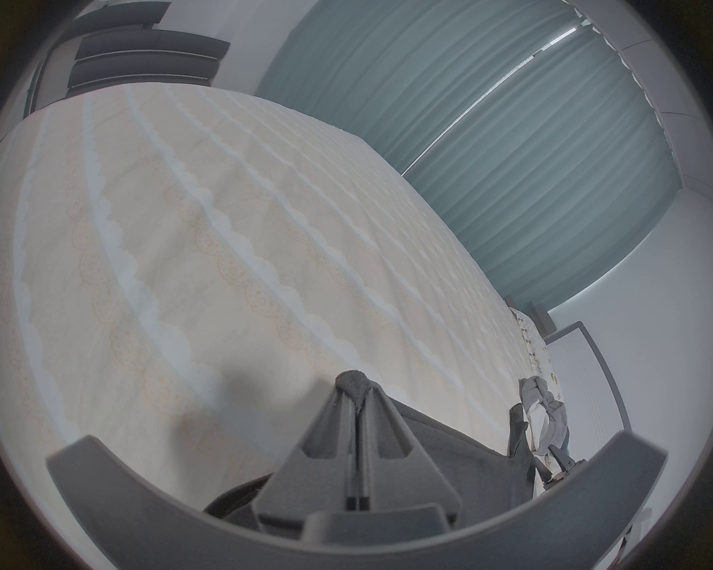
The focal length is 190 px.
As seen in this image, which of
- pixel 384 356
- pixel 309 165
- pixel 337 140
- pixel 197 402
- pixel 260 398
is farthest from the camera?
pixel 337 140

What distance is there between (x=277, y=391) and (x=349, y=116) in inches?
67.42

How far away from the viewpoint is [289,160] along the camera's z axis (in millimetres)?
246

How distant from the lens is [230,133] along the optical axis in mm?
195

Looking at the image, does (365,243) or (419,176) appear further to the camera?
(419,176)

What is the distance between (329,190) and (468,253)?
908mm

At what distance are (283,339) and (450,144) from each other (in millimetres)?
1541

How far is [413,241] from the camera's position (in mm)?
382

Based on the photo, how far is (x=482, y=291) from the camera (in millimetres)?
651

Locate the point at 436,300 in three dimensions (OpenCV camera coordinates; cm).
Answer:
(13.2, 2.4, 29.9)

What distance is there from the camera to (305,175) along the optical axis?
24.8 cm

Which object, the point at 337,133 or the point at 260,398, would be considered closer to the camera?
the point at 260,398

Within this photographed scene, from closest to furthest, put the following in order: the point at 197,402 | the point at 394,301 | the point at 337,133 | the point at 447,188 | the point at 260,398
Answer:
the point at 197,402 < the point at 260,398 < the point at 394,301 < the point at 337,133 < the point at 447,188

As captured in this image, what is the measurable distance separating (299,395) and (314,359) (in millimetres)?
25

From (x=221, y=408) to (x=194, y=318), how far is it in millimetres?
50

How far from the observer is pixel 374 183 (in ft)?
1.493

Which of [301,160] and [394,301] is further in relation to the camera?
[301,160]

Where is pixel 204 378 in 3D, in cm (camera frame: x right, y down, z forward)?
(-7.6, 4.6, 7.5)

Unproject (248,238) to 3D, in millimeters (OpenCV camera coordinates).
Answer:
(-84, -37, 136)

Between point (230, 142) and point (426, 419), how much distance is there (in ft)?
1.192

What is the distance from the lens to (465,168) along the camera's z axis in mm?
1098

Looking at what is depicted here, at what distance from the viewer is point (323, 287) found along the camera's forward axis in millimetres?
161

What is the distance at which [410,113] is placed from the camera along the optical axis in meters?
1.032
